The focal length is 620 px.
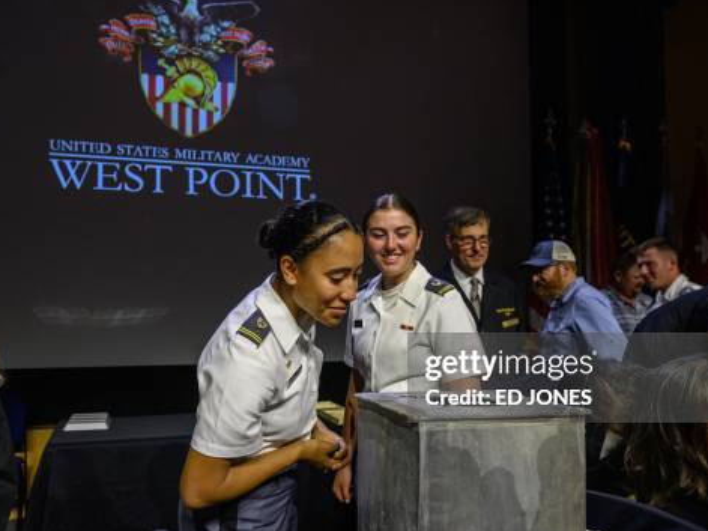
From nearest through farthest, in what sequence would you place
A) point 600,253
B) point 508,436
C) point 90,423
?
point 508,436, point 90,423, point 600,253

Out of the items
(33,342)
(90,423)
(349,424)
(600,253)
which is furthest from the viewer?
(600,253)

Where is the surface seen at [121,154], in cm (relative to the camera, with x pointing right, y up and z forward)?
(-134, 64, 352)

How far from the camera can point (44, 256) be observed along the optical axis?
11.0 feet

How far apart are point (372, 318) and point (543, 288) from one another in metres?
1.83

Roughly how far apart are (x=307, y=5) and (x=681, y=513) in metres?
3.54

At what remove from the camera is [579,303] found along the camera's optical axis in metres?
3.17

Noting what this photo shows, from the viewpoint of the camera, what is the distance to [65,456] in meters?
2.29

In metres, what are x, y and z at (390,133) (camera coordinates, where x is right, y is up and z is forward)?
(0.24, 0.88, 4.19)

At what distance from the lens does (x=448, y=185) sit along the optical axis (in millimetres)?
4355

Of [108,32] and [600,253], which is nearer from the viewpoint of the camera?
[108,32]

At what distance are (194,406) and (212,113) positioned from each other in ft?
5.98

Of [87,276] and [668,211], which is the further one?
[668,211]

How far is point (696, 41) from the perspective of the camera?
5.95 m

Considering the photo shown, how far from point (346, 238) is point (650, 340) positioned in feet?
6.03

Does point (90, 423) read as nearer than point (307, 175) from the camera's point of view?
Yes

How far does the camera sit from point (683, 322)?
8.20 feet

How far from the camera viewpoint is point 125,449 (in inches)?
93.7

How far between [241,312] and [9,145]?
2.77 m

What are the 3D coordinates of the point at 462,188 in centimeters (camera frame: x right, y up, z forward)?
(75, 53, 439)

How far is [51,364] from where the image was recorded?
3344 mm

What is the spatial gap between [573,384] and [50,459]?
1.90 meters

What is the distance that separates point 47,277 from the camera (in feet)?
11.0
